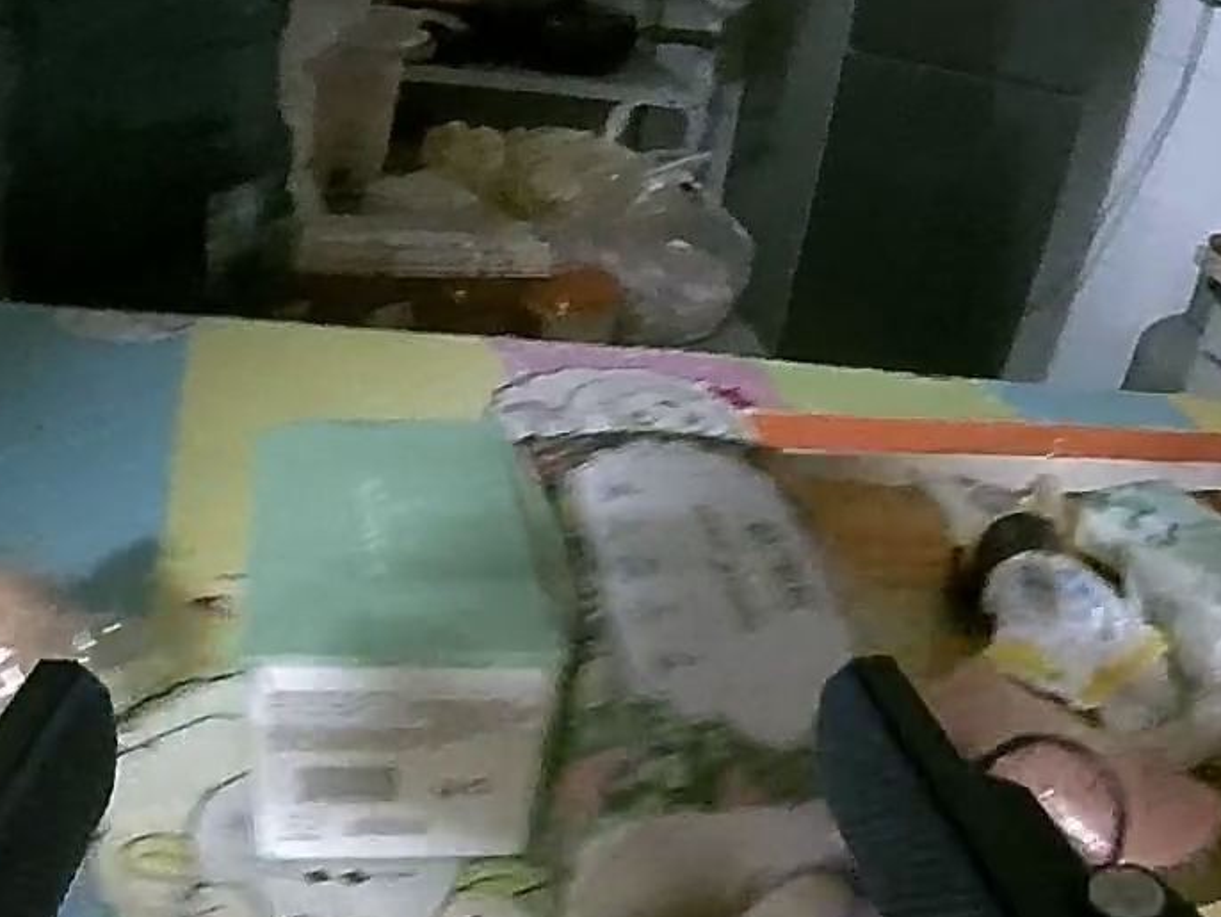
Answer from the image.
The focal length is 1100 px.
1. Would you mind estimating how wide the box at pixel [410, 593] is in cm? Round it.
approximately 6 centimeters
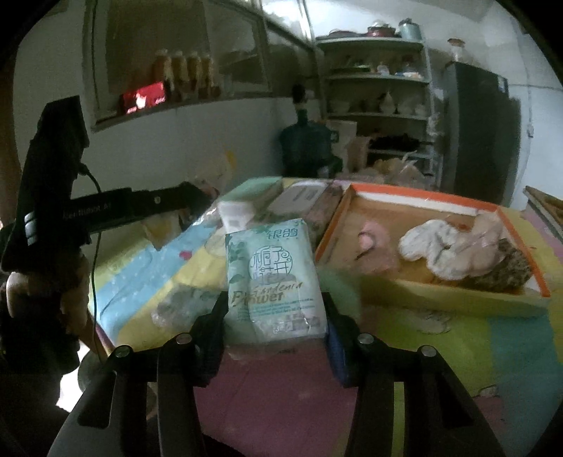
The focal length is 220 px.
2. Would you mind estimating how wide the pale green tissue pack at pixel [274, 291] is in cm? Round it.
approximately 4 centimeters
